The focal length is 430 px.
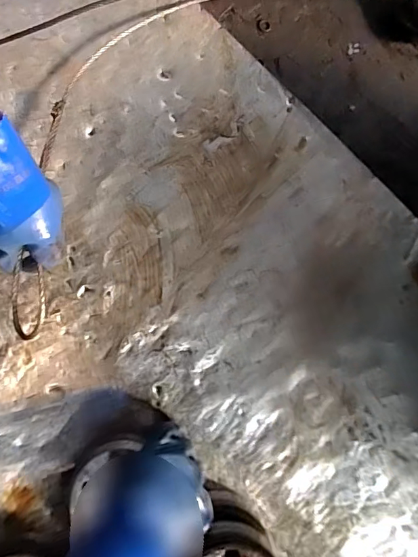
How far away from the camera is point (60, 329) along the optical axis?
0.573m

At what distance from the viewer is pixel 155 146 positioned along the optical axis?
57.0cm

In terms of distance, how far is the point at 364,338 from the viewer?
64.0cm

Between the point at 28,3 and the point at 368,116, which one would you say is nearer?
the point at 28,3

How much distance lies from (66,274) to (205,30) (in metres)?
0.397

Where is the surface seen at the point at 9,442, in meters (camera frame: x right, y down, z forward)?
(-0.253, 0.191, 0.583)

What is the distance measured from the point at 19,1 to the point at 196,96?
0.307 m

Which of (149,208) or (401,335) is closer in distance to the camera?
(149,208)

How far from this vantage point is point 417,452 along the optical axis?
65.4cm

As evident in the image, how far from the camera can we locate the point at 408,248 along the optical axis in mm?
641

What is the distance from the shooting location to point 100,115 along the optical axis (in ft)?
1.826

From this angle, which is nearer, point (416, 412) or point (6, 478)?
point (6, 478)

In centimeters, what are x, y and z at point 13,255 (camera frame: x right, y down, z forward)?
(-22.1, -2.9, 47.0)

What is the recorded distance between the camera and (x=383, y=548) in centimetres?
65.5

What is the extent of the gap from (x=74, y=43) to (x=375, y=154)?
473 mm

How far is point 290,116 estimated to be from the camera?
0.599 meters

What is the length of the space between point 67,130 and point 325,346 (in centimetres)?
44.7

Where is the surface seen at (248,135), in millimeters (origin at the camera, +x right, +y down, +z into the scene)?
(55, -205, 592)

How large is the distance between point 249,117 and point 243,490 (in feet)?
1.547

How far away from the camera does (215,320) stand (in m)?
0.611

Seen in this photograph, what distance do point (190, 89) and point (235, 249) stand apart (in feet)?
0.764
